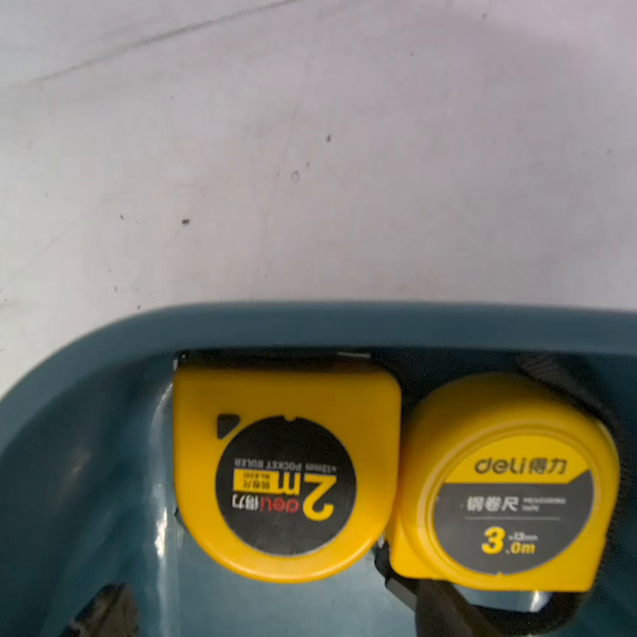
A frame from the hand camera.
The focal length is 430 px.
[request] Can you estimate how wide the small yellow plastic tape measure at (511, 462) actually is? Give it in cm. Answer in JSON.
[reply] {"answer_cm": 5.3}
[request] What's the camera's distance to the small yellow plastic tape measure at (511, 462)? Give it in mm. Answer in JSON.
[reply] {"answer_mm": 103}
